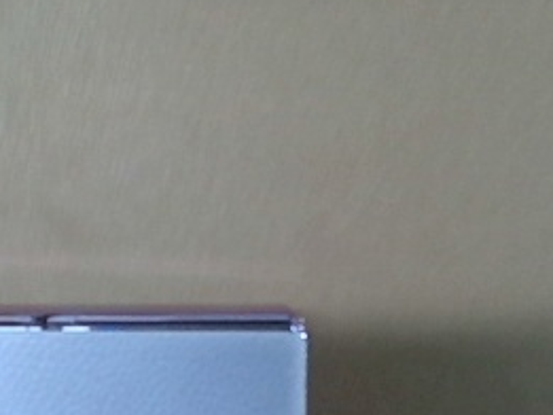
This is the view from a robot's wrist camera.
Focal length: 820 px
what depth is the spot at pixel 30,248 at
[centimetres]
=> 15.4 centimetres.
what depth is the spot at pixel 344,233 at
[centimetres]
=> 16.0 centimetres.
what depth is the spot at pixel 376,117 at
[centimetres]
=> 16.2 centimetres.
